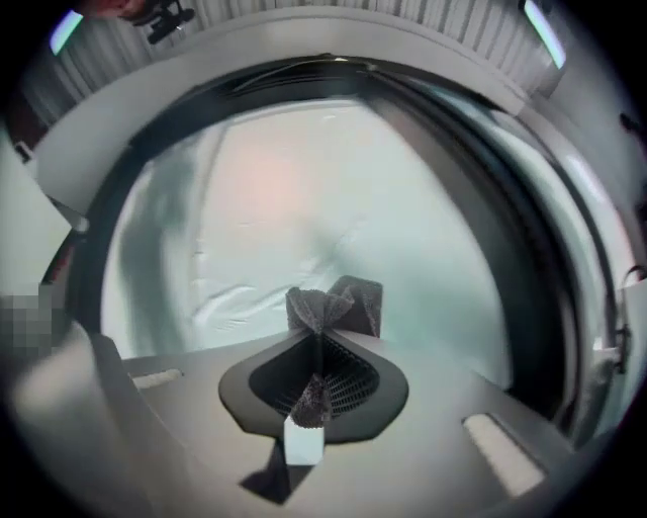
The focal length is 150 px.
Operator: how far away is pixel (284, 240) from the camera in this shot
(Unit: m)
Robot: 0.181
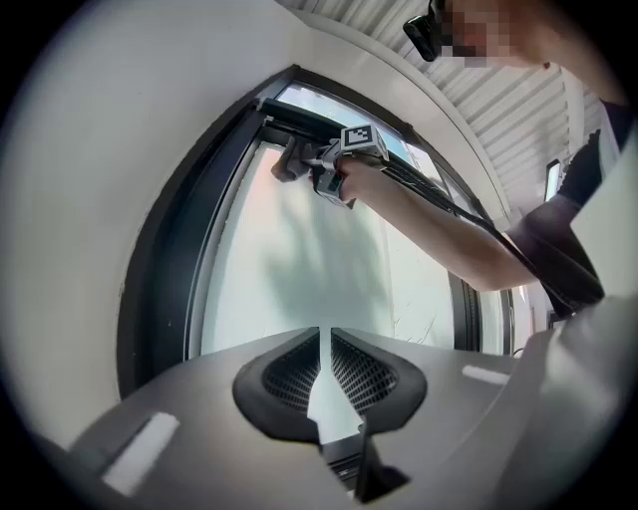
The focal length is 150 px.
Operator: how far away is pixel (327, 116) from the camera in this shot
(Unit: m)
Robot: 0.625
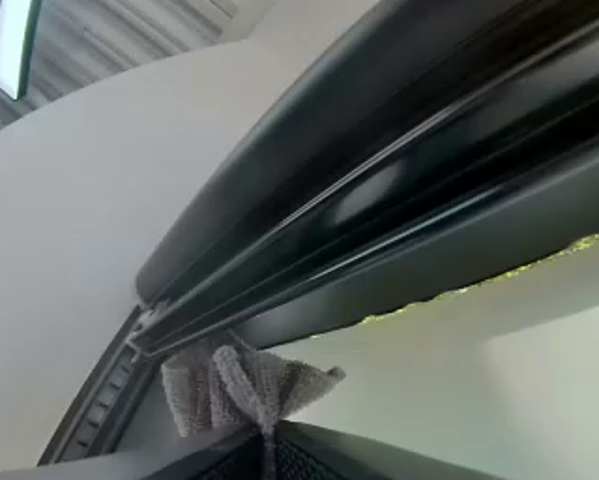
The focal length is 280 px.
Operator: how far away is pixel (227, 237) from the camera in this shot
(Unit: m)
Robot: 0.144
